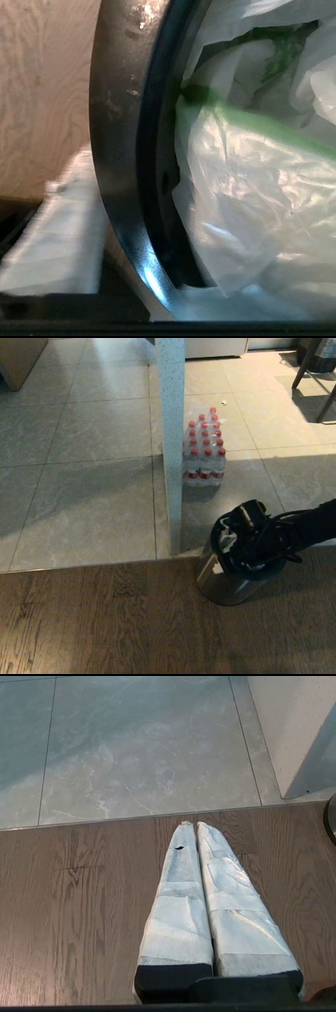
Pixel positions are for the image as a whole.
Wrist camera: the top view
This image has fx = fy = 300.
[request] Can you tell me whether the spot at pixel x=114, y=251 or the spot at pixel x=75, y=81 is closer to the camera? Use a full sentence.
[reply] Of the spot at pixel x=114, y=251 and the spot at pixel x=75, y=81, nearest the camera position is the spot at pixel x=75, y=81.
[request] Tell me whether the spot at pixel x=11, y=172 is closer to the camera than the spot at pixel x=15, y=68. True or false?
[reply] False.
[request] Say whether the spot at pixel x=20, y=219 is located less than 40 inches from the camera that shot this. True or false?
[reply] True.
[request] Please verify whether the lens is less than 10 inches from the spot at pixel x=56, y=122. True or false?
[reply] False.
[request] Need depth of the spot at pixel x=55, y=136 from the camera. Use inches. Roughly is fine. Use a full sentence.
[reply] The spot at pixel x=55, y=136 sits 19 inches from the camera.
